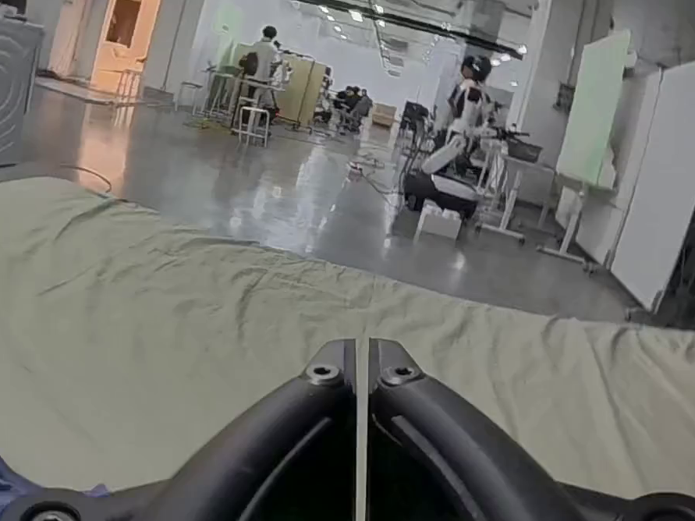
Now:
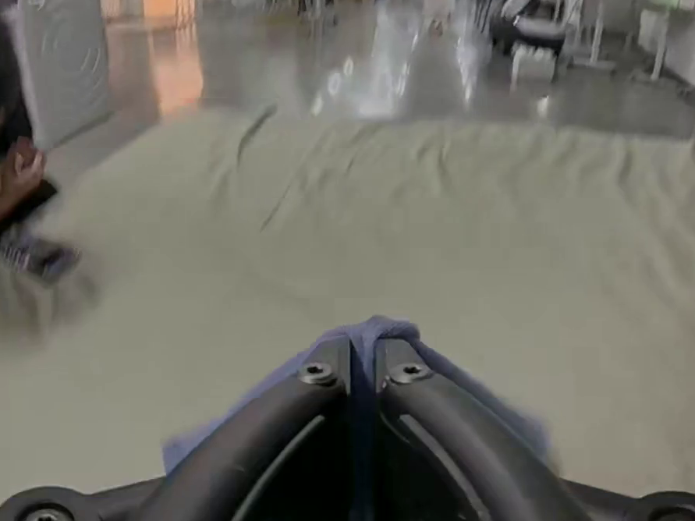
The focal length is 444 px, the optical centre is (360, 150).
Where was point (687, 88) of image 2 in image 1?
[593, 265]
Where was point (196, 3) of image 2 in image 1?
[140, 88]
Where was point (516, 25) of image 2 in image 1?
[433, 182]
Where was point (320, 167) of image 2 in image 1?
[129, 261]
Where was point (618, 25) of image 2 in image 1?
[535, 197]
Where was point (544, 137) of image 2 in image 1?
[379, 288]
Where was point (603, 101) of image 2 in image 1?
[508, 268]
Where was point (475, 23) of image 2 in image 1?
[400, 174]
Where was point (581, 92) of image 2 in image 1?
[486, 256]
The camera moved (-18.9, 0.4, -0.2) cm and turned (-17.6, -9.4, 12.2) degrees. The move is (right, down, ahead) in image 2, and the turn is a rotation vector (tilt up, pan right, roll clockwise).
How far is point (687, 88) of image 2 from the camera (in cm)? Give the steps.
In image 1: (593, 265)
Lens distortion: too large to triangulate
Depth ≈ 310.8 cm
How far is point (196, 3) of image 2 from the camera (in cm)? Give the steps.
In image 1: (140, 88)
Lens distortion: too large to triangulate
Depth ≈ 649.2 cm
